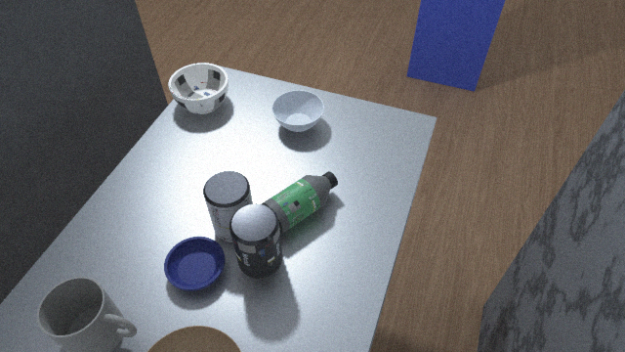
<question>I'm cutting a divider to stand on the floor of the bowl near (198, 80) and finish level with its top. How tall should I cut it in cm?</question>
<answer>5cm</answer>
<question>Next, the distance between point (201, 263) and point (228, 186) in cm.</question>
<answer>14cm</answer>
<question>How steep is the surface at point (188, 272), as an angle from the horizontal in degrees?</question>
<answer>0 deg</answer>
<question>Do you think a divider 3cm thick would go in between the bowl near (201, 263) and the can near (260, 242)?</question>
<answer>No</answer>
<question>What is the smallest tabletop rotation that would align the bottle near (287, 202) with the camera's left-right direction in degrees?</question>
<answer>40 deg</answer>
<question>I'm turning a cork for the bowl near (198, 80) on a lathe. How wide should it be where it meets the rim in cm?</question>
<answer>11cm</answer>
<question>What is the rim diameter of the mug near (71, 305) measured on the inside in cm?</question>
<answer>8cm</answer>
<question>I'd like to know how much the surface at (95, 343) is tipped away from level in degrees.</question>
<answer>89 deg</answer>
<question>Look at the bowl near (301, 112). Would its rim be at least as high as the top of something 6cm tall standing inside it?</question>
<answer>No</answer>
